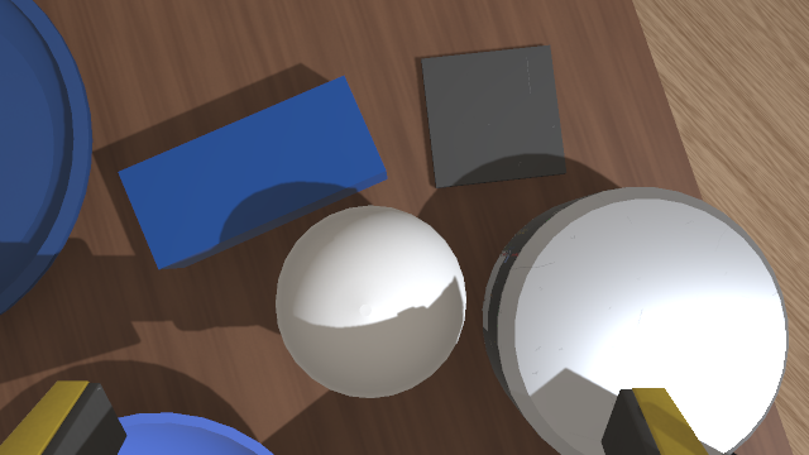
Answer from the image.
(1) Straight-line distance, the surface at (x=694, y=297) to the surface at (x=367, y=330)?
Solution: 9.4 centimetres
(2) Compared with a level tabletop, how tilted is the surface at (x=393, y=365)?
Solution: 36 degrees
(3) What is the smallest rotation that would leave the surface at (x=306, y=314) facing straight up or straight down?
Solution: 35 degrees
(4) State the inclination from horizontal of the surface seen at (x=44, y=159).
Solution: 0 degrees
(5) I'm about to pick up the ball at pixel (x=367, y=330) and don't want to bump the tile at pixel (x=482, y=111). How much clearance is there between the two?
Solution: 2.1 centimetres
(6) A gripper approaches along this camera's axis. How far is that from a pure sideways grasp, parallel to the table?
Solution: 87 degrees
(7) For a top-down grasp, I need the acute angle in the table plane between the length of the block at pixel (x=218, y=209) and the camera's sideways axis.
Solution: 24 degrees
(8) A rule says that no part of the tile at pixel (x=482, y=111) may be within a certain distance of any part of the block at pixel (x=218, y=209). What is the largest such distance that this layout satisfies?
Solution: 1.7 centimetres
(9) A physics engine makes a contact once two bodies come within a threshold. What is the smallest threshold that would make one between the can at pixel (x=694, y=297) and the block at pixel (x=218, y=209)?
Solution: 4.7 centimetres
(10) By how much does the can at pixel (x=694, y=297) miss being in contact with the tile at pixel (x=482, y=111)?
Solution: 1.0 centimetres
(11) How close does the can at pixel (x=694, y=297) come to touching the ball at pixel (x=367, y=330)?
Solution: 1.0 centimetres
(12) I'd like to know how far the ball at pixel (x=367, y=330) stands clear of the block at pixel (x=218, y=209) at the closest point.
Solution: 0.8 centimetres
